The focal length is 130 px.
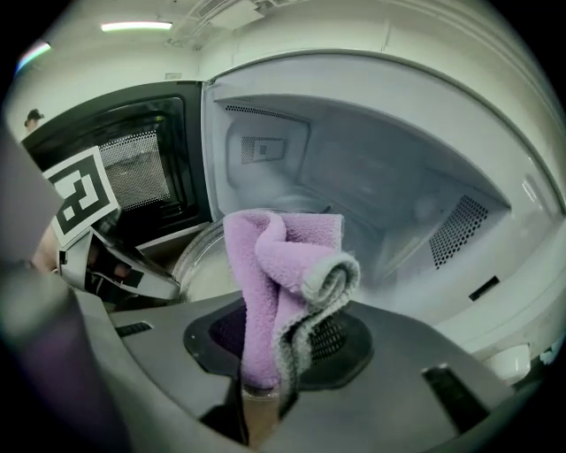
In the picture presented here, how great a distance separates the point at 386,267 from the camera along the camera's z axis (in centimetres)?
15.1

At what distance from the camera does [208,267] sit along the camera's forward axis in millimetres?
183

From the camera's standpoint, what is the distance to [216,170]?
0.193 meters

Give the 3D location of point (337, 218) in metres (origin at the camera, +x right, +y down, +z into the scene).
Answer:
(0.037, -0.005, 0.087)

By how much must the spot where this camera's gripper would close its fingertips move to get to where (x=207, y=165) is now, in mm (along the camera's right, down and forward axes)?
(-111, -147, 76)

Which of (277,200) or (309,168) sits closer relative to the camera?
(277,200)

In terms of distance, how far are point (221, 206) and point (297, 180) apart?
0.780 feet

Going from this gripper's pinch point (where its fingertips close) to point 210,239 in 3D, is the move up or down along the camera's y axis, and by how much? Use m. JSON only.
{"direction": "up", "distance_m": 0.031}

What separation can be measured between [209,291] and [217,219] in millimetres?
143

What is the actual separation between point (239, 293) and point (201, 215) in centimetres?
20.7

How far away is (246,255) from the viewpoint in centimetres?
8.9

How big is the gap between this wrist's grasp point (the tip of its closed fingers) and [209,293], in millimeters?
123

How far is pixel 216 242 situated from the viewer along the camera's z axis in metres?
0.195

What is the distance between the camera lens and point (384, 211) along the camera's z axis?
27.2 centimetres

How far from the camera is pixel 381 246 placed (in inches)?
9.34

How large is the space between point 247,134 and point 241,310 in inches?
10.67

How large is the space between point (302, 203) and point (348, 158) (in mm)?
160

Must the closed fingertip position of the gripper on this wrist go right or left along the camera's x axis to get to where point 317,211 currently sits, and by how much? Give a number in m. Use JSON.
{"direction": "right", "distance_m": 0.090}

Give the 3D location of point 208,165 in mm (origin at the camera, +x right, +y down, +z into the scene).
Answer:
(-117, -93, 184)

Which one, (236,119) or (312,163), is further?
(312,163)

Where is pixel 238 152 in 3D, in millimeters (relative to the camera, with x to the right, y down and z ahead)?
(-85, -138, 230)

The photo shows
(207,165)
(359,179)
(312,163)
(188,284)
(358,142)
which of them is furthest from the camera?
(312,163)

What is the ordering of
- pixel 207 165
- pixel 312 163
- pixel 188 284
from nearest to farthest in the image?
pixel 188 284 < pixel 207 165 < pixel 312 163

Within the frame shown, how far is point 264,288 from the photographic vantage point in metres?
0.072

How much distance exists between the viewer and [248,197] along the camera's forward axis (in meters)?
0.282

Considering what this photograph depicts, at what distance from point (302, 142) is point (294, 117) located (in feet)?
0.282

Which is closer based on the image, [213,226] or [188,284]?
[188,284]
